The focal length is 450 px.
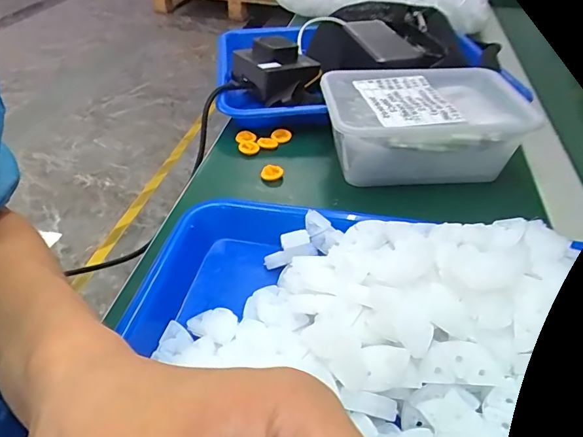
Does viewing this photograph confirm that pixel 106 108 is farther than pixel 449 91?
Yes

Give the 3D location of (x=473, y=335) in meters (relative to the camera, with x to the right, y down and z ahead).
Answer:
(0.088, 0.056, 0.219)

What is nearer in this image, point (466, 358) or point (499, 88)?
point (466, 358)

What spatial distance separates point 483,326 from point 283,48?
0.39 m

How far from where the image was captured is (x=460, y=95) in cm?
40.9

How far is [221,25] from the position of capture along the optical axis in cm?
247.1

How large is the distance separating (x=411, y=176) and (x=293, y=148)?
119 mm

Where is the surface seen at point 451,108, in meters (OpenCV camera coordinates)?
(0.132, -0.090, 0.374)

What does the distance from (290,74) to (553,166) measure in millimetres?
269

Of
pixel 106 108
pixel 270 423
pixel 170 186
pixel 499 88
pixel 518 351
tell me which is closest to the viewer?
pixel 270 423

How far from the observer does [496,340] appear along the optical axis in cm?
21.7

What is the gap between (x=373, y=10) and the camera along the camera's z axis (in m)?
0.64

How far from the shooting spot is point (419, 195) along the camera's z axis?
1.312ft

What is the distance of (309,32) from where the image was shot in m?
0.61

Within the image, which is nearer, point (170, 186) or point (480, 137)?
point (480, 137)

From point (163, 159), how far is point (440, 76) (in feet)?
4.51

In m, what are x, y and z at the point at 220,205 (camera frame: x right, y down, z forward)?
(-0.051, -0.009, 0.328)

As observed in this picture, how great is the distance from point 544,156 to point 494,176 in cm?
4.5

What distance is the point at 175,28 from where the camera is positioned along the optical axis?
2.63 meters

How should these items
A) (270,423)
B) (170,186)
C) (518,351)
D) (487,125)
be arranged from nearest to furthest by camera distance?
(270,423) < (518,351) < (487,125) < (170,186)

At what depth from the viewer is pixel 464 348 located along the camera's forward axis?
0.22 metres

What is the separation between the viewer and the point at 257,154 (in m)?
0.43
